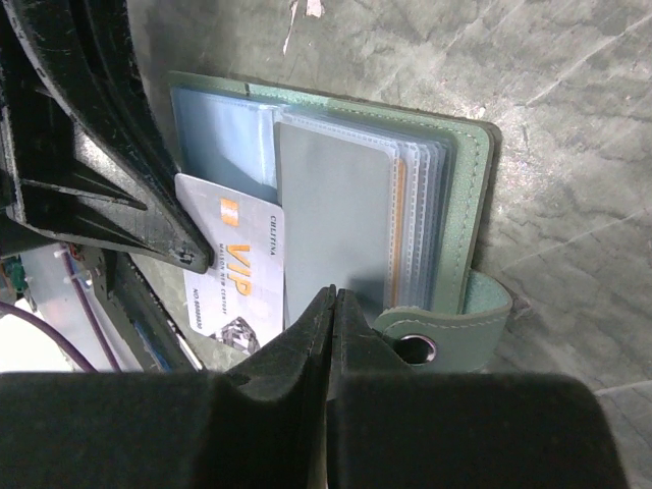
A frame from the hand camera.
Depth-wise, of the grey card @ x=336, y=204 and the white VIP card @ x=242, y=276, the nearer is the grey card.
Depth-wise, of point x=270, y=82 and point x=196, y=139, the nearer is point x=270, y=82.
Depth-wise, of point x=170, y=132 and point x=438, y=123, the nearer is point x=438, y=123.
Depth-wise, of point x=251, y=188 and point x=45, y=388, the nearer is point x=45, y=388.
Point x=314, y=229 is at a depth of 154 millimetres.
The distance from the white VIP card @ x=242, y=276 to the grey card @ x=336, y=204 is 74 millimetres.
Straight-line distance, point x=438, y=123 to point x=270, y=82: 77 millimetres.
